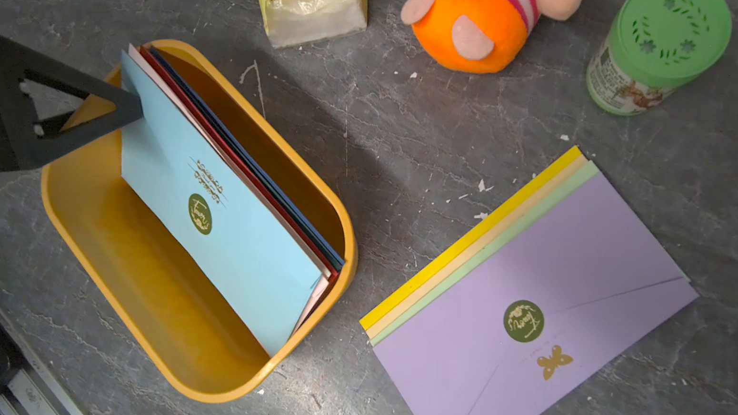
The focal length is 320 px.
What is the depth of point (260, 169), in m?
0.220
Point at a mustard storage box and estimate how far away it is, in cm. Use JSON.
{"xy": [152, 313], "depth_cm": 24.2}
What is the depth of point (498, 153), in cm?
26.9
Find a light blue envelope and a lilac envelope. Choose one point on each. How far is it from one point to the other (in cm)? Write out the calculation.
Light blue envelope: pixel (231, 230), depth ≈ 23.4 cm
Lilac envelope: pixel (547, 283), depth ≈ 25.2 cm
Offset in the image plane ≈ 24.2 cm
Depth offset = 25.2 - 23.4 = 1.8 cm
Distance = sqrt(offset in the image plane^2 + depth offset^2) = sqrt(24.2^2 + 1.8^2) = 24.3 cm
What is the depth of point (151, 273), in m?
0.273
